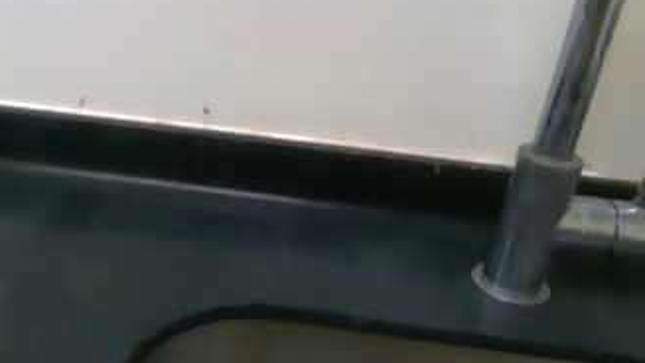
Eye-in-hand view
Estimate the distance between the camera and the spot at pixel x=113, y=68. Report lengths in centimeters. -> Roughly 48.5 centimeters from the viewpoint.
What's the camera depth reading for the spot at pixel x=178, y=68 (centimeters)? -> That's 48.5 centimeters.
How far from the camera would you say the spot at pixel x=273, y=235 is (centimeters)? -> Its depth is about 46.3 centimeters.
Estimate the camera's range to the spot at pixel x=308, y=89. Report lengths in centimeters. -> Maybe 49.3 centimeters.
In this picture, how far from the camera is the spot at pixel x=344, y=133 (centimeters)? -> Looks like 50.8 centimeters.
The spot at pixel x=56, y=119 is it farther from camera than the spot at pixel x=251, y=310? -> yes
If I drew a straight line from the spot at pixel x=308, y=89 to the spot at pixel x=251, y=310, how long would it be (centimeters)? -> Around 18.4 centimeters, point to point.
